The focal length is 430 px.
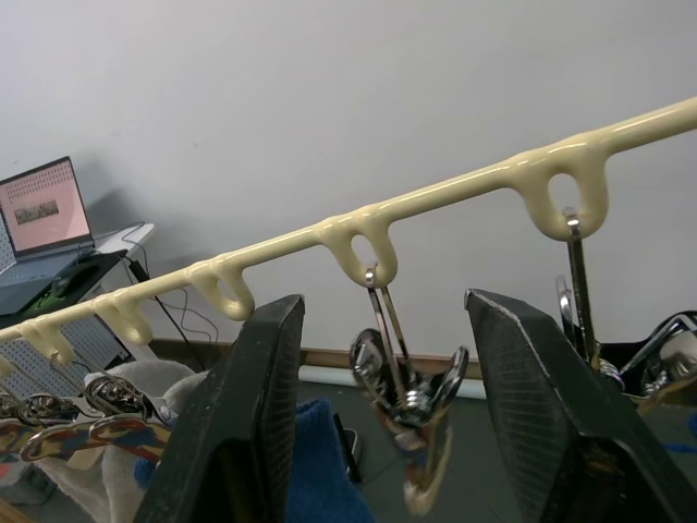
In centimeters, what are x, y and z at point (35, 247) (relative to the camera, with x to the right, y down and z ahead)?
(-84.0, -2.6, 112.3)

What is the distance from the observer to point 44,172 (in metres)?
1.08

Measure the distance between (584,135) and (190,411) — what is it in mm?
96

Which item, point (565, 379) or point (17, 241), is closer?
point (565, 379)

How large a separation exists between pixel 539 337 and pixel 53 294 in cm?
108.9

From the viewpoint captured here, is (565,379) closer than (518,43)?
Yes

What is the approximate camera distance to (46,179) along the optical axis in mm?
1085

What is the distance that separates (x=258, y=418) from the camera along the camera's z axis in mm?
62

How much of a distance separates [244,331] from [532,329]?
0.171 ft

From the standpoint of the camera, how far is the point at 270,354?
2.84 inches

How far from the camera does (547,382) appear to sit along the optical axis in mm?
65

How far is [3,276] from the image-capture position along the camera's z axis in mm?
1100

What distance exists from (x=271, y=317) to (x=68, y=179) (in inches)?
48.37

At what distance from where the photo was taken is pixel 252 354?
7.3 centimetres

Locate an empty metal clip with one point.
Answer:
(410, 399)

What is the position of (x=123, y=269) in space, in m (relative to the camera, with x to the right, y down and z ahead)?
(-0.561, 0.030, 1.049)

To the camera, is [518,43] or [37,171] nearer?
[518,43]

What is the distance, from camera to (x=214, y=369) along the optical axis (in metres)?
0.07
